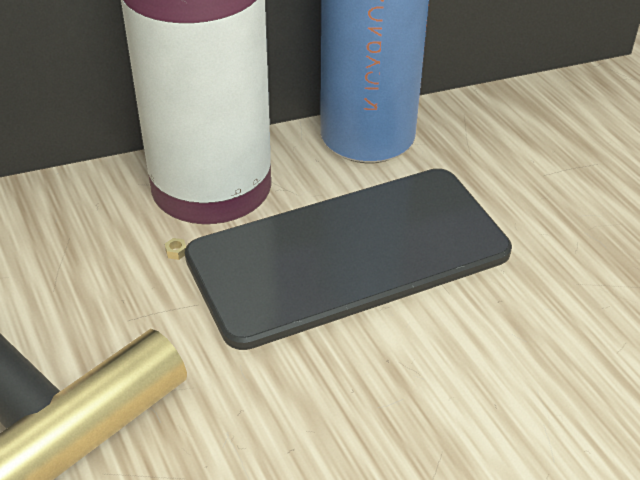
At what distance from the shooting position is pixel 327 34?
1.532ft

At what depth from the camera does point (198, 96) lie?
421 mm

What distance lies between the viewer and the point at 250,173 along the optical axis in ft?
1.525

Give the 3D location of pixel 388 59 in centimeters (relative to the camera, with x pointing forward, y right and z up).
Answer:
(46.1, 3.4, 8.9)

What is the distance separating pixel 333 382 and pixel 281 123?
18.6cm

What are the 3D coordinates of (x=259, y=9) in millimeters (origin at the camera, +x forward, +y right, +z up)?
(415, -27, 102)

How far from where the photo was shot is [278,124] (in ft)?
1.758

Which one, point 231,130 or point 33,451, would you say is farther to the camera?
point 231,130

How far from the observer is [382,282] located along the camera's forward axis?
43.6 centimetres

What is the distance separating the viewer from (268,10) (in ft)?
1.591

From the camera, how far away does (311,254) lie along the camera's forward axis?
0.449m

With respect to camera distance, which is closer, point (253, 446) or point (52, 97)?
point (253, 446)

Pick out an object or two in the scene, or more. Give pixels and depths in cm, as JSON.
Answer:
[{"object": "phone", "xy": [342, 256], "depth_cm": 44.8}]

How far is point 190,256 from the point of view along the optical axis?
0.448 metres

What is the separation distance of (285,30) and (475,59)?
0.403 ft

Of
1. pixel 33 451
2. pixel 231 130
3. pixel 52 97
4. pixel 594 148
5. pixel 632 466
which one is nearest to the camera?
pixel 33 451

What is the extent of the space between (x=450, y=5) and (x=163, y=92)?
18.4 cm

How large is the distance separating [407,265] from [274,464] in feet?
0.392
